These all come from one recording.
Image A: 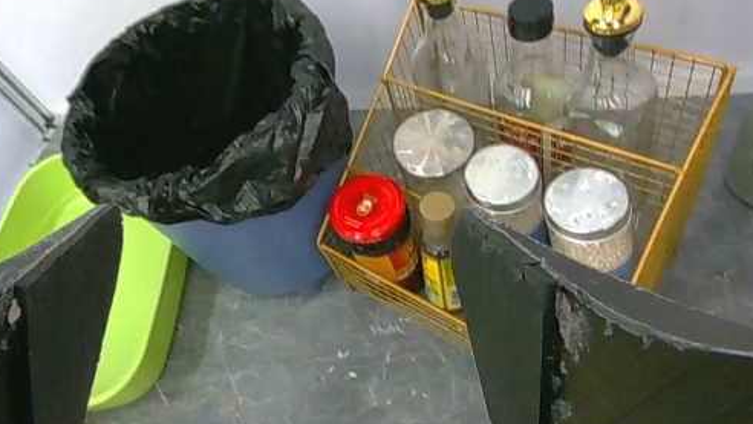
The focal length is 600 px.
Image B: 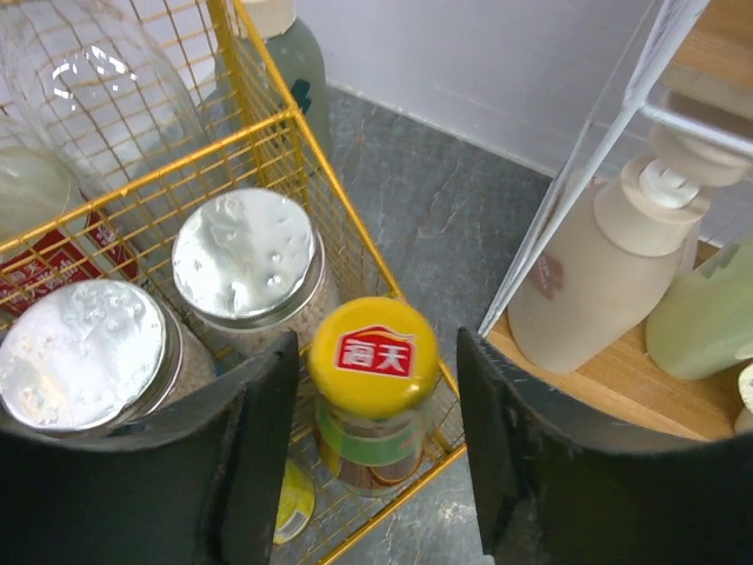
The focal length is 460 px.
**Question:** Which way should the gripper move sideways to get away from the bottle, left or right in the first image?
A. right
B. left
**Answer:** B

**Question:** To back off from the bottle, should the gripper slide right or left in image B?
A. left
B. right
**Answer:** A

